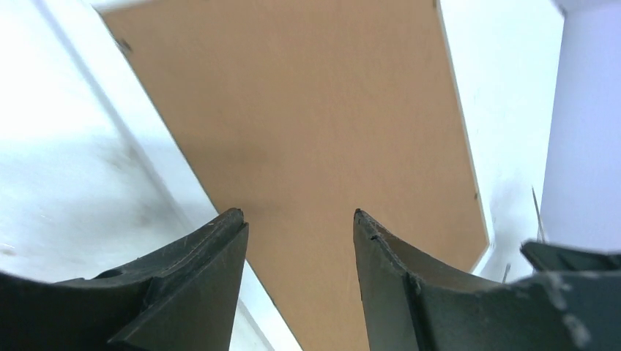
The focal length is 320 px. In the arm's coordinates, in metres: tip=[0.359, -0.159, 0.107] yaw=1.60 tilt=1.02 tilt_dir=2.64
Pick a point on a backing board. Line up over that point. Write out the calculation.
Backing board: at (307, 110)
Where the gripper would land: (225, 198)
Offset right in the picture ≈ 0.066 m
Offset up in the picture ≈ 0.065 m
Picture right, in the arm's axes = (cos(yaw), sin(yaw)) = (cos(1.60), sin(1.60)) = (-0.029, 1.000)
Picture up, in the arm's axes = (-sin(yaw), cos(yaw)) = (-1.000, -0.029)
Move = offset right × picture right + offset up × picture up = 0.066 × (-0.029, 1.000) + 0.065 × (-1.000, -0.029) = (-0.067, 0.064) m
Goal = tip + move = (0.359, -0.159) + (-0.067, 0.064) = (0.292, -0.095) m
Length of the move = √((-0.067)² + 0.064²) = 0.093 m
Lined up before moving (within 0.02 m)? 0.093 ≥ 0.02, so no
